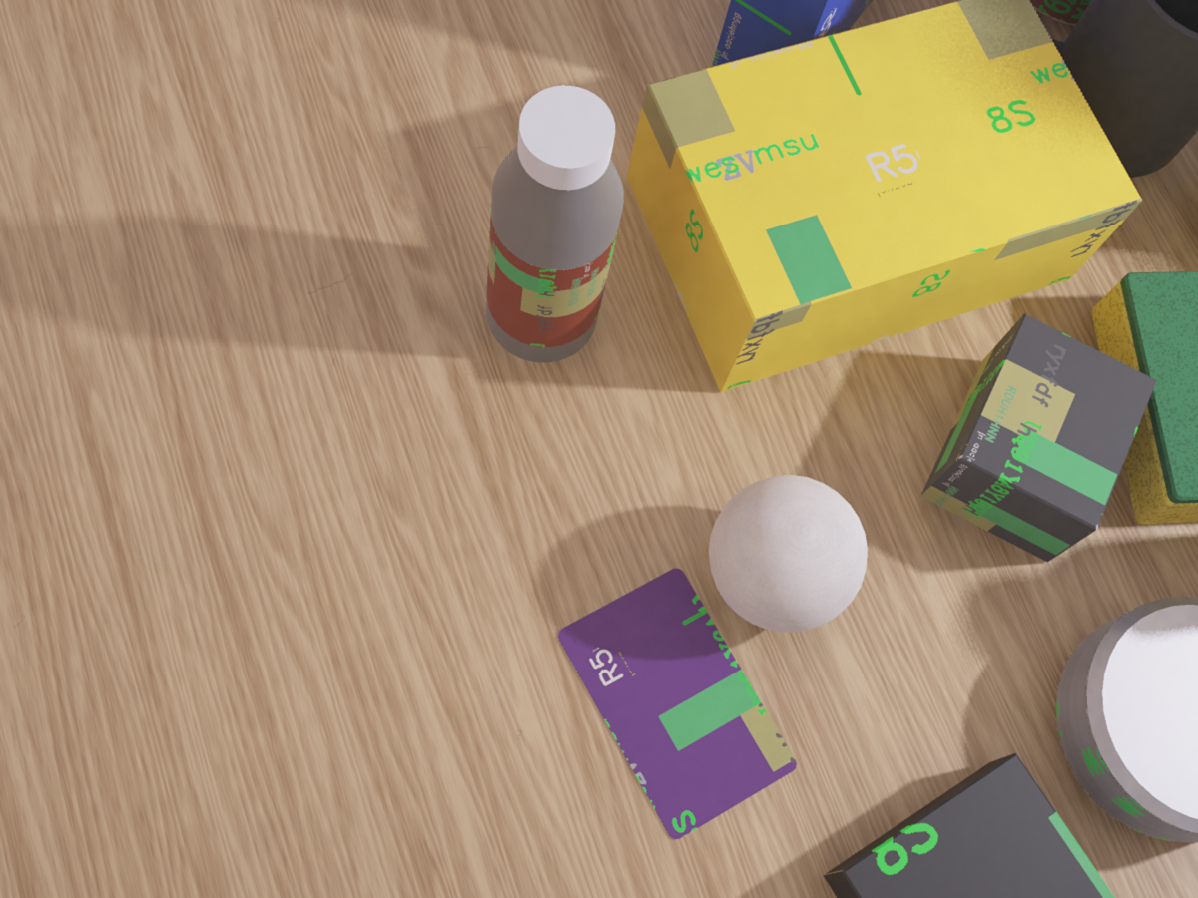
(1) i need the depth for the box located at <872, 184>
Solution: Approximately 20.1 inches.
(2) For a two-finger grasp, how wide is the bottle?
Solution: Approximately 1.7 inches.
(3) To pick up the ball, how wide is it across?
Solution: Approximately 2.2 inches.
